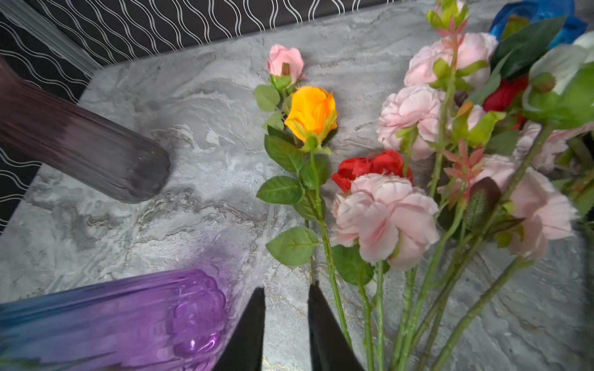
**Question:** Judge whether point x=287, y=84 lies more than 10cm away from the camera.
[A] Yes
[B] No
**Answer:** A

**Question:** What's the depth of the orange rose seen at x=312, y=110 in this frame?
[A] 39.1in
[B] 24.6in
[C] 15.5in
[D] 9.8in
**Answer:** D

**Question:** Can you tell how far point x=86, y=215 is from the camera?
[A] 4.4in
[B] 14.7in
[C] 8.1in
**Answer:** B

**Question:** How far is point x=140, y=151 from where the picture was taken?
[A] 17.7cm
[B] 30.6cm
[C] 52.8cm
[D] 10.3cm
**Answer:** B

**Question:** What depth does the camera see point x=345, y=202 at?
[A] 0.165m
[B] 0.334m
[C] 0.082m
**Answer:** A

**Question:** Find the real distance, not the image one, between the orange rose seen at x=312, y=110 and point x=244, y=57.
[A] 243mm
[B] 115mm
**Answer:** A

